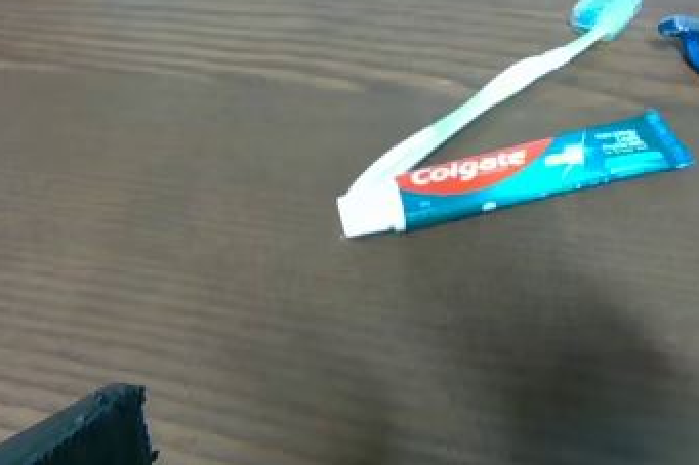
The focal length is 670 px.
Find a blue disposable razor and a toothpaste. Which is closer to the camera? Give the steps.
Blue disposable razor: at (695, 29), depth ~ 31.9 cm
Toothpaste: at (618, 150), depth ~ 27.5 cm
Compare the depths: 27.5 < 31.9
Closer: toothpaste
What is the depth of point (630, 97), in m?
0.31
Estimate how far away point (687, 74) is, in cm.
32.1
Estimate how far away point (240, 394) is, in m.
0.23
